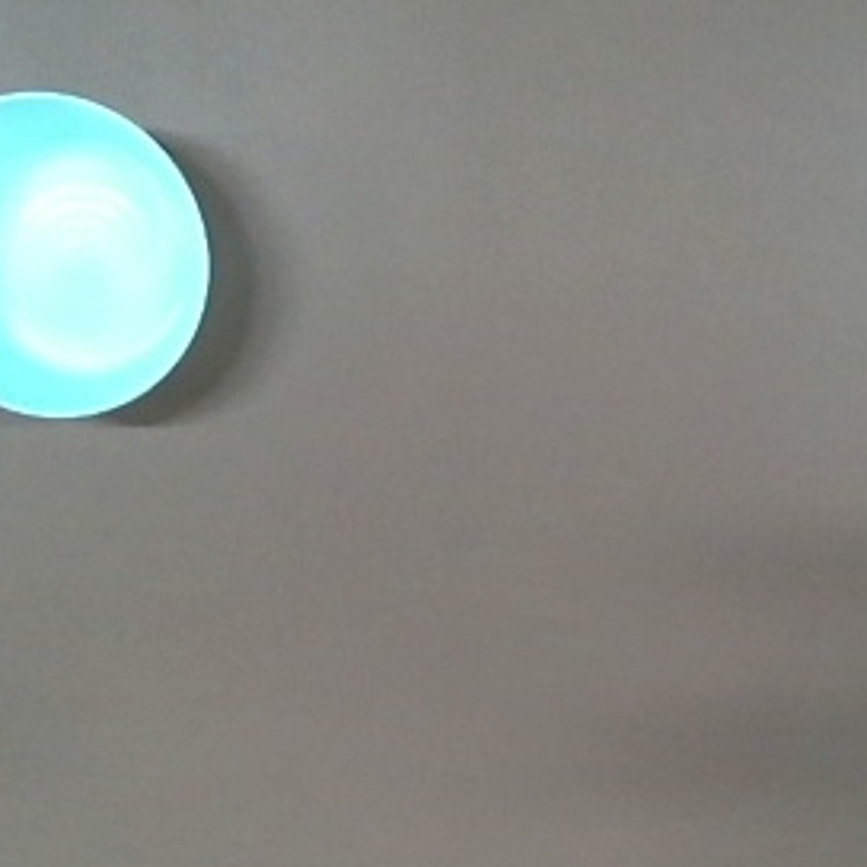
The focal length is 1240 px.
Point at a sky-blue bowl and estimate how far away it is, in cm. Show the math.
Position in the image: (46, 227)
Opposite edges: (49, 94), (49, 415)
Size in pixels = 415 - 94 = 321 px
Physical size ≈ 12.2 cm
Depth = focal length · physical size / size in pixels = 1240 · 12.2 / 321 = 47.1 cm
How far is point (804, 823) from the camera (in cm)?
56.5
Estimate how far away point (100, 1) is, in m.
0.481
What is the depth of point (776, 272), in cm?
51.3
